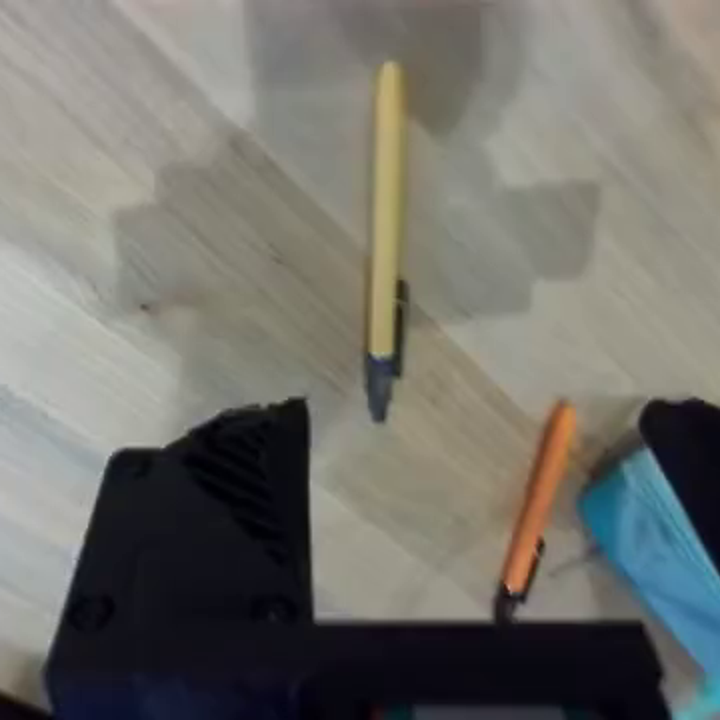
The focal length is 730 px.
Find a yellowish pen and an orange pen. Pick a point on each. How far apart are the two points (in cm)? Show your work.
Yellowish pen: at (389, 291), depth ≈ 29.0 cm
Orange pen: at (527, 547), depth ≈ 37.2 cm
Offset across the image ≈ 14.5 cm
Depth offset = 37.2 − 29.0 = 8.2 cm
Distance = √(offset across the image² + depth offset²) = √(14.5² + 8.2²) = 16.7 cm
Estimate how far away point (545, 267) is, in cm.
30.4
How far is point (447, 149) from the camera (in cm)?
27.3
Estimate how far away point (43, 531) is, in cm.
32.6
